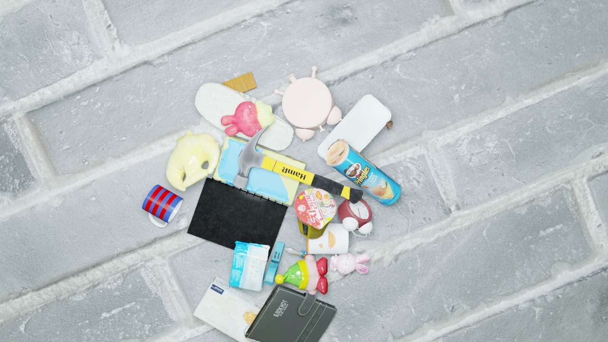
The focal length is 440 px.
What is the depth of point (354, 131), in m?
1.09
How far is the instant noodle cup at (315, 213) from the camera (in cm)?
107.3
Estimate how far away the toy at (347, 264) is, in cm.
117.3
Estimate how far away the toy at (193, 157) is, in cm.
112.4
